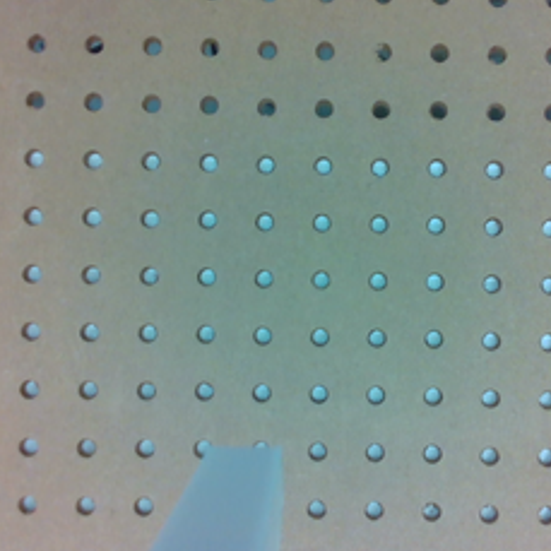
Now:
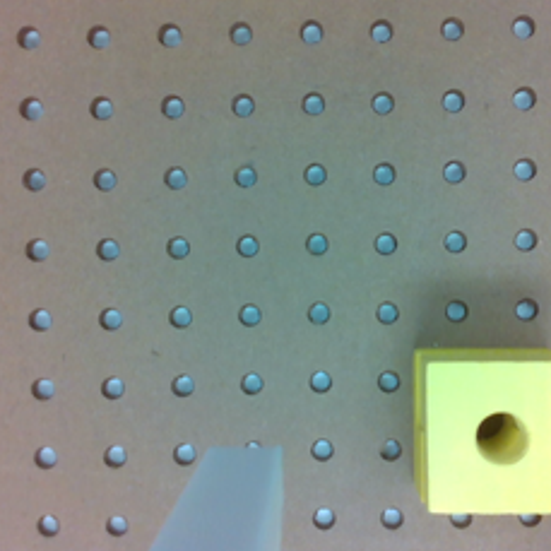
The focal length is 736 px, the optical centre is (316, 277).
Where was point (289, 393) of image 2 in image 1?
out of view
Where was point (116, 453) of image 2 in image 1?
out of view
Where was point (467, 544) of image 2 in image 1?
out of view
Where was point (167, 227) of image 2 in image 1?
out of view
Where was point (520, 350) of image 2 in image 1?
out of view
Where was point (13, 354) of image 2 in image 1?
out of view
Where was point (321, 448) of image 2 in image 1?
out of view
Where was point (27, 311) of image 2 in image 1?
out of view
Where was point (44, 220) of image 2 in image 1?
out of view
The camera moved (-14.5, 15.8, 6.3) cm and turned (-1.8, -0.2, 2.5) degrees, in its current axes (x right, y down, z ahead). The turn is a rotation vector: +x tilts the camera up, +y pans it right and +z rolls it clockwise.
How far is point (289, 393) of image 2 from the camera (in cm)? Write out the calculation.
Same point in image 1: out of view, so can't triangulate
Estimated depth ≈ 27.0 cm
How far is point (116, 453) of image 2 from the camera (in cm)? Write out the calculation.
Same point in image 1: out of view, so can't triangulate
Estimated depth ≈ 27.2 cm
